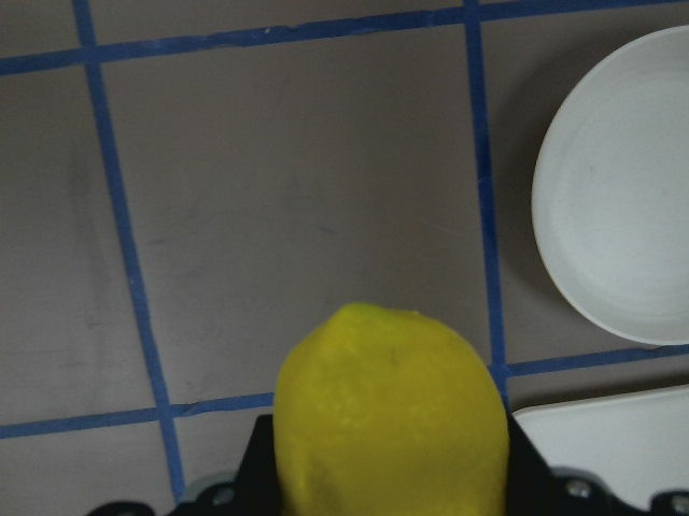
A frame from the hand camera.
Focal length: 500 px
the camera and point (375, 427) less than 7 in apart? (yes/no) yes
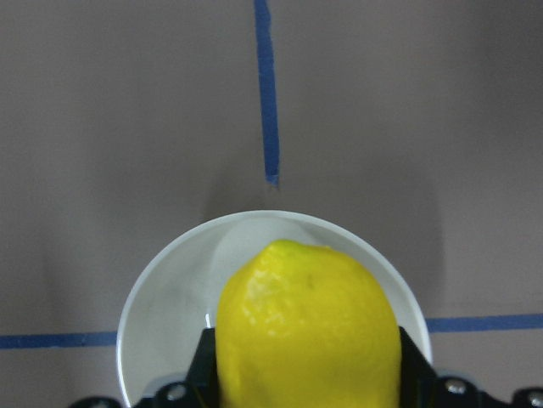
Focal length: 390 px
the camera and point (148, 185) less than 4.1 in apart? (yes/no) no
